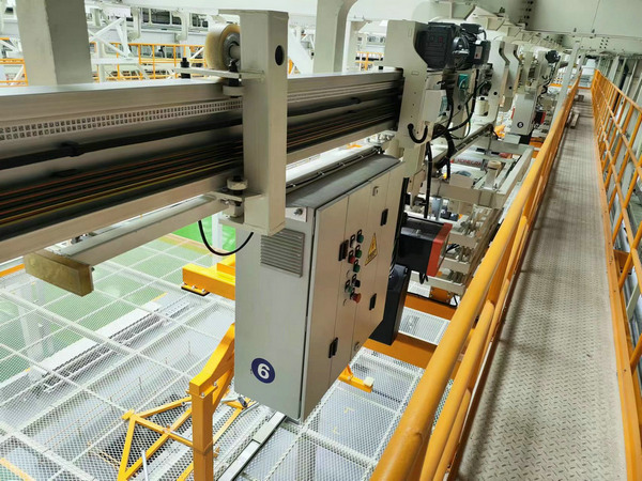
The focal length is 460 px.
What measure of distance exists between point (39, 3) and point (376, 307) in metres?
2.55

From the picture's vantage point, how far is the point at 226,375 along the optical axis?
3.53 meters

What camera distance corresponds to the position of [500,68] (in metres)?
5.56

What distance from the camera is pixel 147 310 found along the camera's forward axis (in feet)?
30.3

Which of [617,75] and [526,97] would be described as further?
[617,75]

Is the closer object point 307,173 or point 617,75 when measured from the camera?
point 307,173

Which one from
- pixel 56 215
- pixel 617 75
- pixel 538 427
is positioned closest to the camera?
pixel 56 215

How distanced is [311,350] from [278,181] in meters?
1.02

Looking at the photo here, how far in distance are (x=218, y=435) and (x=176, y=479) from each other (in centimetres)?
75

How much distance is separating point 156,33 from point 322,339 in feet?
38.8

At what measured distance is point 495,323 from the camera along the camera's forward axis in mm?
2766

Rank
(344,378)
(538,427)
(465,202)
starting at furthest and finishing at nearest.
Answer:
(344,378) → (465,202) → (538,427)

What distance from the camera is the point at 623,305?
3143 millimetres

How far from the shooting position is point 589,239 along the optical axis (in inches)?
177

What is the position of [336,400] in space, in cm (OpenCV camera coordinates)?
(25, 255, 736)

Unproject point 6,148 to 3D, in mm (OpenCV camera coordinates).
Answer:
(-727, -214, 1069)

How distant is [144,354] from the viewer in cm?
817

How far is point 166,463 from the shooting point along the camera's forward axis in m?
6.32

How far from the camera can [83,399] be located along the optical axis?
23.6ft

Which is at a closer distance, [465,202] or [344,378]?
[465,202]

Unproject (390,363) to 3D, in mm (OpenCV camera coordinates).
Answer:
(1226, 2196, 8211)

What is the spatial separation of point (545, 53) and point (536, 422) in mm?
9374

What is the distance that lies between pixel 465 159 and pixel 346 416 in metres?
4.41
